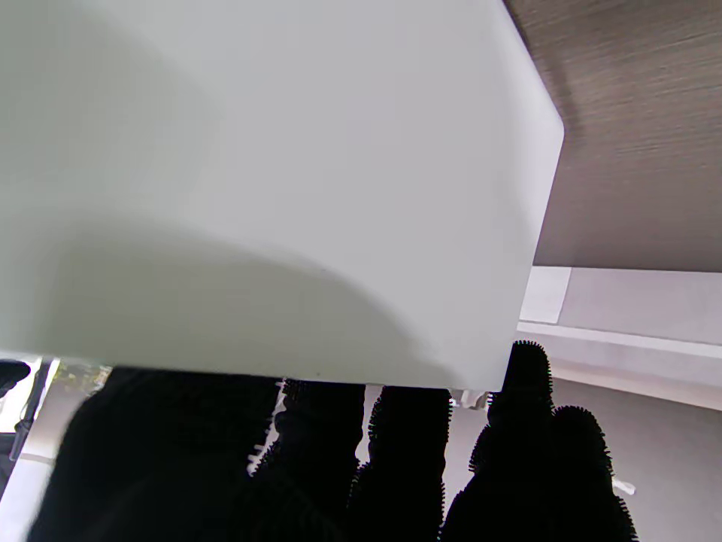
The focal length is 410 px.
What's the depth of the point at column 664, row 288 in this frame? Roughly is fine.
about 31cm
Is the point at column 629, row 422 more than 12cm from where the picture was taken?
yep
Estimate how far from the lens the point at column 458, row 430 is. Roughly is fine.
about 36cm
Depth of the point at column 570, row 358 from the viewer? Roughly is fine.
about 33cm
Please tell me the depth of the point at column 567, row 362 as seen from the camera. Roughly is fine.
about 33cm
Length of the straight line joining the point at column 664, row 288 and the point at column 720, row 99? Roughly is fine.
about 21cm
